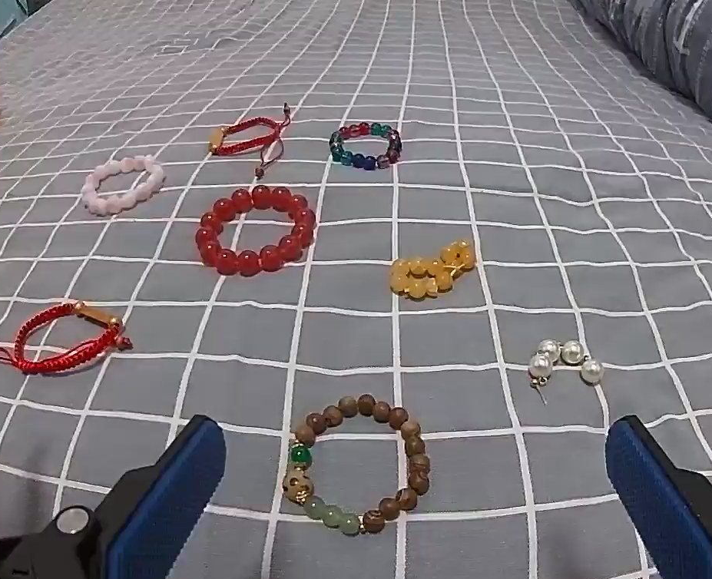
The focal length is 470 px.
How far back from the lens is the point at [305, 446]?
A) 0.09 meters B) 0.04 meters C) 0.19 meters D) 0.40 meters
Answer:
C
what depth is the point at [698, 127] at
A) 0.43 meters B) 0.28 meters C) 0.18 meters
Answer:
A
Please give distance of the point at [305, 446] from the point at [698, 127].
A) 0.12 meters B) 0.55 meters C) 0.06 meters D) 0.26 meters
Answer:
B
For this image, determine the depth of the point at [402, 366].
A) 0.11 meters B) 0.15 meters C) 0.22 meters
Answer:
C
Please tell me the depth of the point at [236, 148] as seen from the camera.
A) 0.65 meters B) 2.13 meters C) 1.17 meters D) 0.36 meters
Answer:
D
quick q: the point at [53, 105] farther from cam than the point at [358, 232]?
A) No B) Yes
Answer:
B
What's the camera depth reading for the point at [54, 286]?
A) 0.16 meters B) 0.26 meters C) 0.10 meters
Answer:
B
